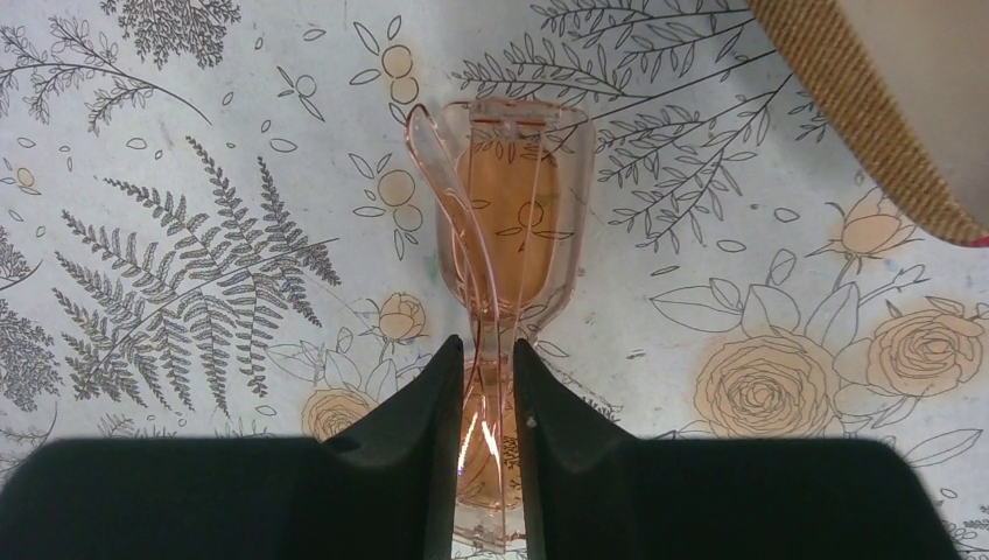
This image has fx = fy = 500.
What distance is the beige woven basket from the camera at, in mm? Its depth is about 79 mm.
